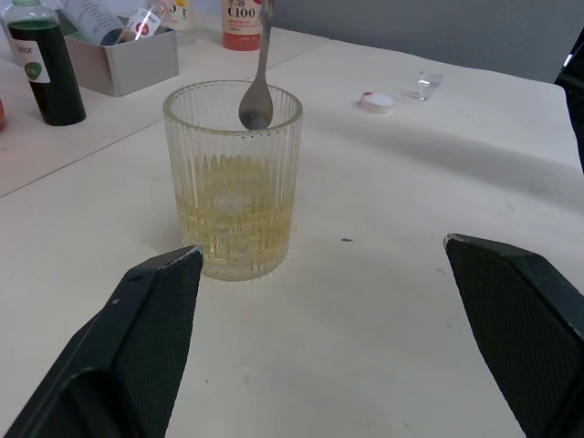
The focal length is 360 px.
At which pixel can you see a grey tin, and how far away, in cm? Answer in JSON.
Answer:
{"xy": [123, 57], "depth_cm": 38.9}

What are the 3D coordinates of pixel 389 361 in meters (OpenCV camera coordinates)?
(0.047, 0.072, 0.179)

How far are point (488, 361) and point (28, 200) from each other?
0.988ft

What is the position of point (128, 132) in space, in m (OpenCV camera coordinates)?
(-0.159, -0.081, 0.350)

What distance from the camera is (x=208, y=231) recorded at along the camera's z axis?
0.19 m

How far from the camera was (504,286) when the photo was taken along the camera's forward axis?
76 mm

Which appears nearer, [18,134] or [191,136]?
[191,136]

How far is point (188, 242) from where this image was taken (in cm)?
20.1

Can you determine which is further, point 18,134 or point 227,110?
point 18,134

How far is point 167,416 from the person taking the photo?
0.240 feet

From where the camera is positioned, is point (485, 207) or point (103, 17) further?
point (103, 17)

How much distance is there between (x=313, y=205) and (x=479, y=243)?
189mm

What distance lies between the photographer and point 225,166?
165mm

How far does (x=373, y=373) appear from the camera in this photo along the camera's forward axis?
0.17m

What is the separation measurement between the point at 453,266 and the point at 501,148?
0.34 metres

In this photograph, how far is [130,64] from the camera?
0.40m

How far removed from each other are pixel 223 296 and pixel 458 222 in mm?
182

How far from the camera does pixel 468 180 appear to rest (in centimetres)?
32.4
